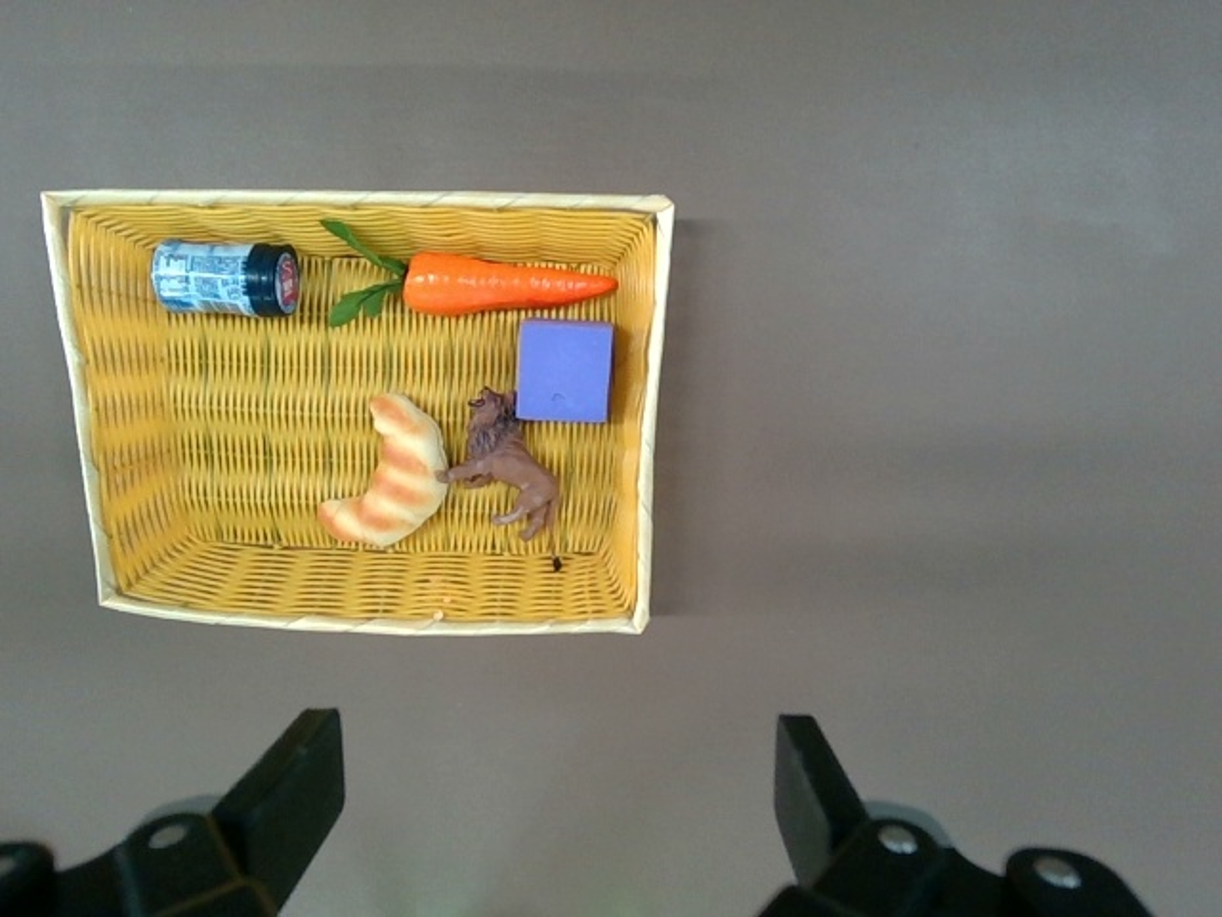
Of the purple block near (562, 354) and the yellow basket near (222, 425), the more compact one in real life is the purple block.
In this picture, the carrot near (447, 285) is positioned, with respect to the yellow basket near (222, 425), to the right.
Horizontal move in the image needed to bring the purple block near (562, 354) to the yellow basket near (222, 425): left.
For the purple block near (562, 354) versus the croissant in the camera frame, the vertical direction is up.
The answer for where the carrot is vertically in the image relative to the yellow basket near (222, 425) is up.
